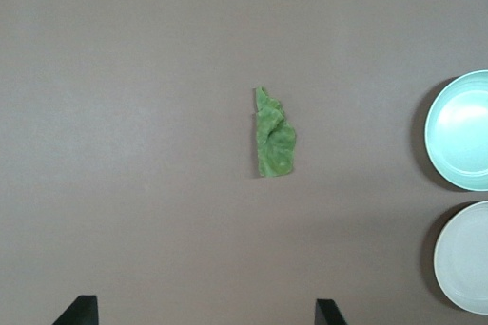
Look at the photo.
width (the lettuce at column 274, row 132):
7 cm
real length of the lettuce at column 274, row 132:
13 cm
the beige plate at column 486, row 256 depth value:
63 cm
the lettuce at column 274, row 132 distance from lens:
61 cm
